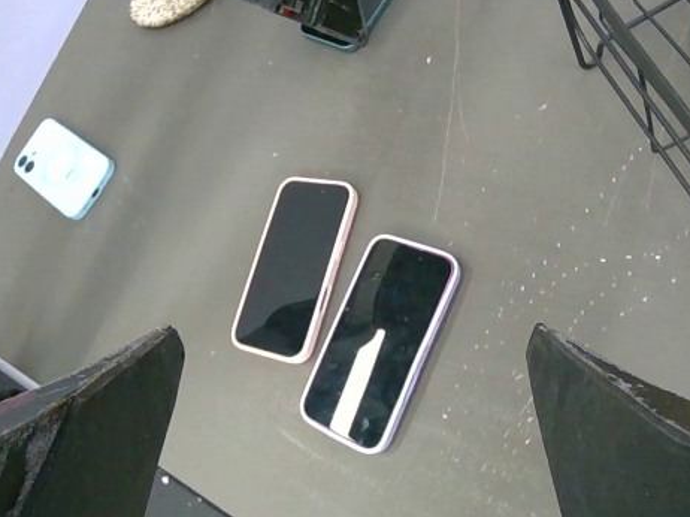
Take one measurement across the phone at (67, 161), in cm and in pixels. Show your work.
True span: about 7.5 cm
Edge pixels: (43, 197), (82, 141)
Span in the image = sqrt((82 - 43)^2 + (197 - 141)^2) = 68 px
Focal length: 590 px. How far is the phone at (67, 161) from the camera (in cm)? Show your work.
Distance from the camera = focal length * true span / span in the image = 590 * 7.5 / 68 = 65.1 cm
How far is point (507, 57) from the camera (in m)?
0.469
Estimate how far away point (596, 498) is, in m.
0.106
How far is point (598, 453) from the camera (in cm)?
10.6
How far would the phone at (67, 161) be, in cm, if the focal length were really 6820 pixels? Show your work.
Distance from the camera = focal length * true span / span in the image = 6820 * 7.5 / 68 = 752.2 cm
